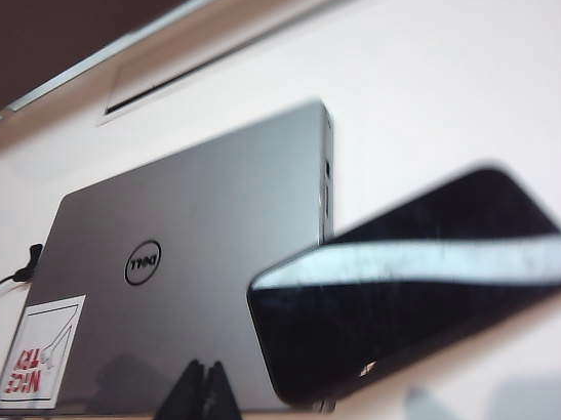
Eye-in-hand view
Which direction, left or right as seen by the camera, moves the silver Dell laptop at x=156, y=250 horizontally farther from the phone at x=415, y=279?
left

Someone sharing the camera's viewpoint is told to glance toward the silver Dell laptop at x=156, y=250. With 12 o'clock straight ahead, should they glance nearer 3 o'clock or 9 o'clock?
9 o'clock

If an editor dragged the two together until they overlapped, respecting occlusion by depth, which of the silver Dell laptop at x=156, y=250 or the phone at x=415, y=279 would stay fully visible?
the phone

